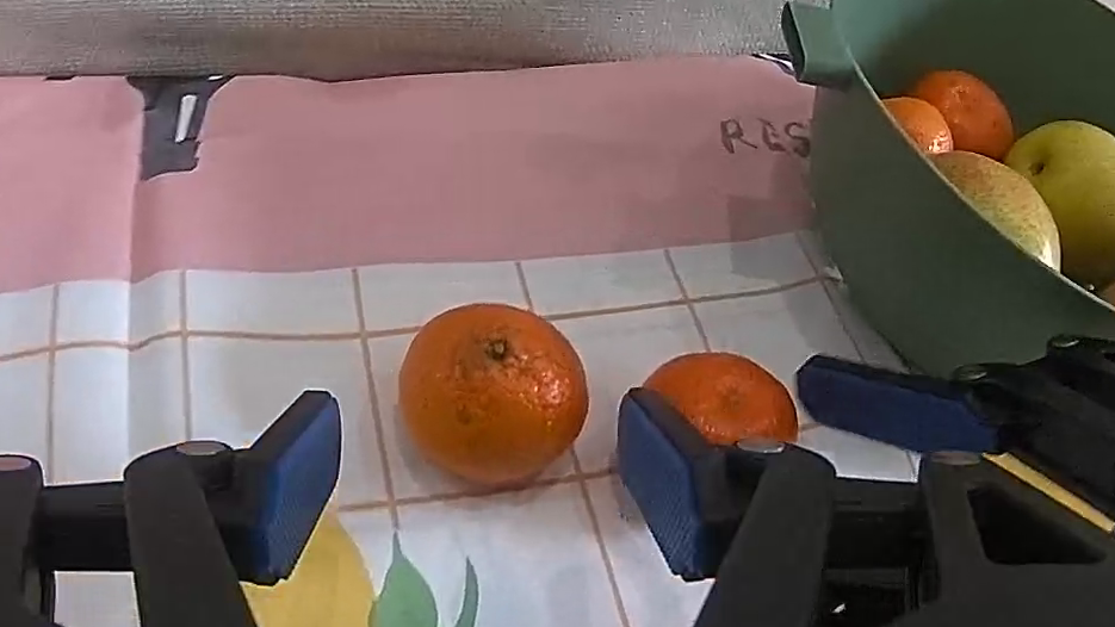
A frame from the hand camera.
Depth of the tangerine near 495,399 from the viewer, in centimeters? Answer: 19.9 cm
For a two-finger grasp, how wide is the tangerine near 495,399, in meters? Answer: 0.045 m
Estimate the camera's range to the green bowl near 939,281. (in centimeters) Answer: 21.7 cm
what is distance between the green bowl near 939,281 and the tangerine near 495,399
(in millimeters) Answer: 124 mm
